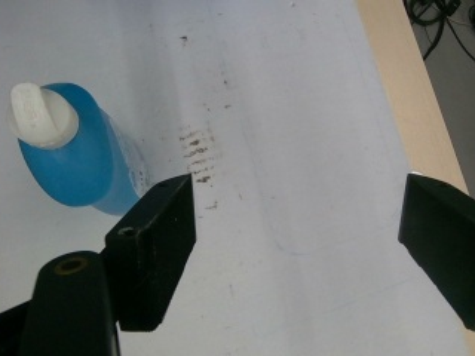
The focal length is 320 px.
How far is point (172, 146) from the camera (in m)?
0.379
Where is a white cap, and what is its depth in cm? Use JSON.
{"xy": [42, 117], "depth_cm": 17.6}
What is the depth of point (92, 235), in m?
0.350
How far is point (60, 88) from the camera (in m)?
0.210
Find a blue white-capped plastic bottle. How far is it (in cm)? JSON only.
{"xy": [86, 163], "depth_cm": 20.5}
